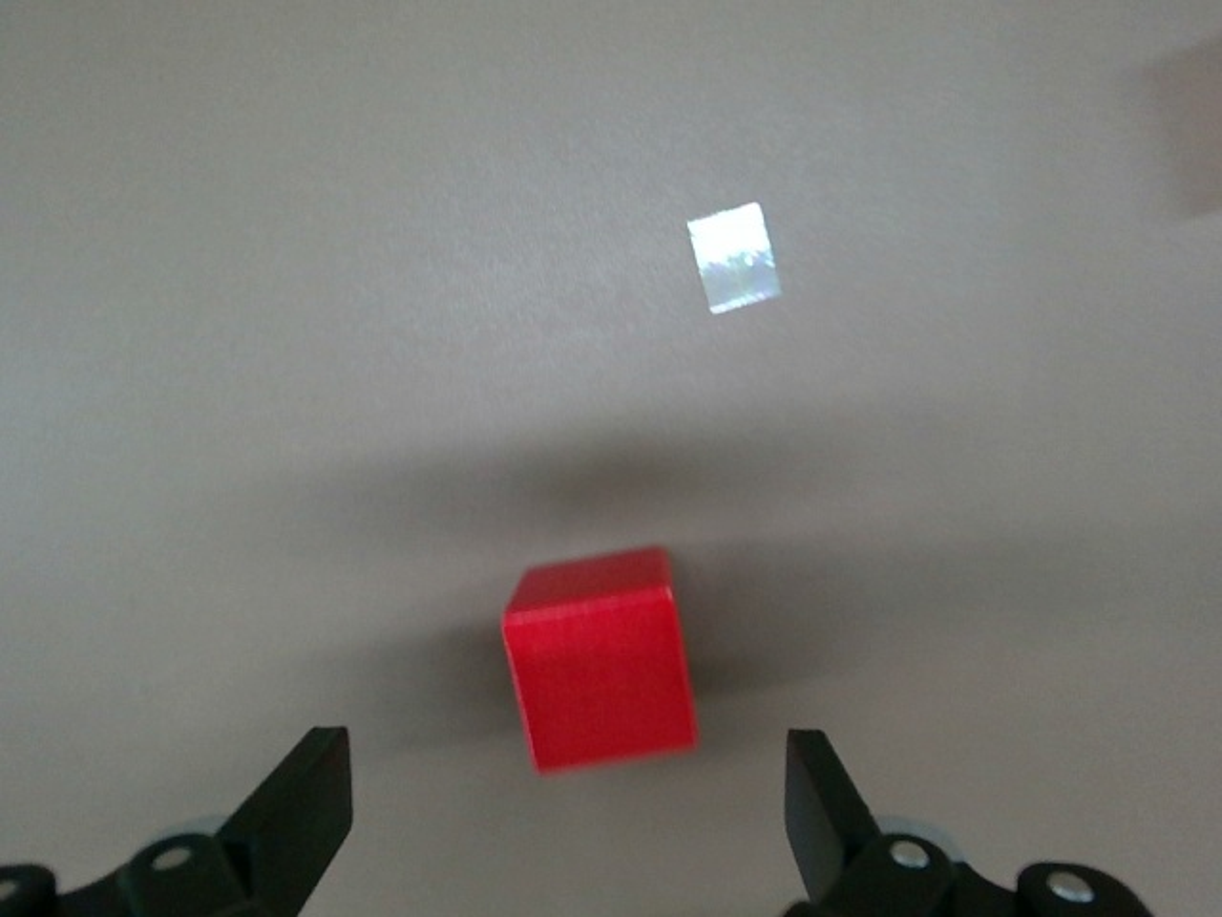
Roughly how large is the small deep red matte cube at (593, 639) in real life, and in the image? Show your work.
Real size ≈ 6.2 cm
Edge pixels: (579, 559), (614, 759)
Apparent size = √((614 - 579)² + (759 - 559)²) = 203 px
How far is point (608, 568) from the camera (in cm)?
23.4
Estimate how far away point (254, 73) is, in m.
0.230
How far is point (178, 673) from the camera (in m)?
0.255
